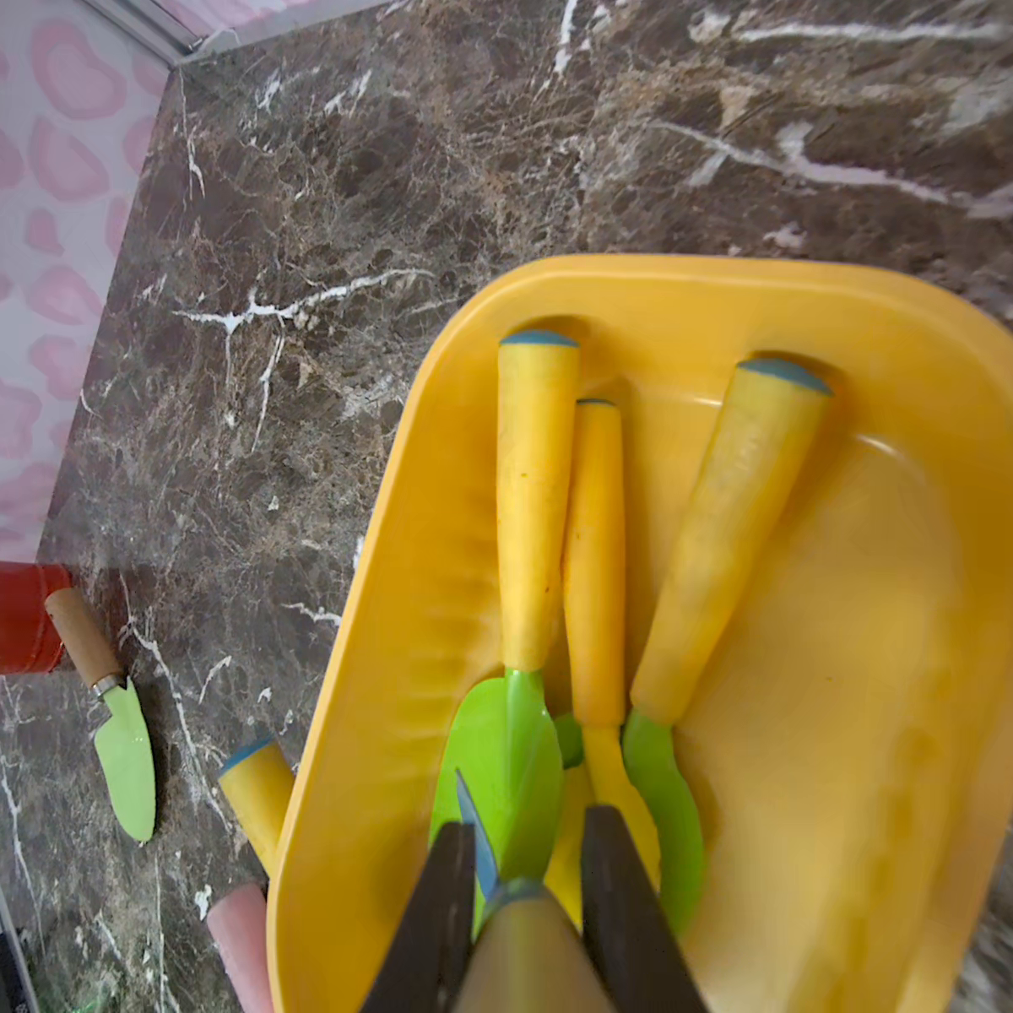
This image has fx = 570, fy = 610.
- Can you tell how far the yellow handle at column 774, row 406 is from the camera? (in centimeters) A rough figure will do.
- The camera is 14cm from the yellow handle at column 774, row 406.
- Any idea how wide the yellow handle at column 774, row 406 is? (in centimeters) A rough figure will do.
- Close to 2cm.
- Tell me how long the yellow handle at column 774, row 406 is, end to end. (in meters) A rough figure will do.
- Estimated 0.10m.
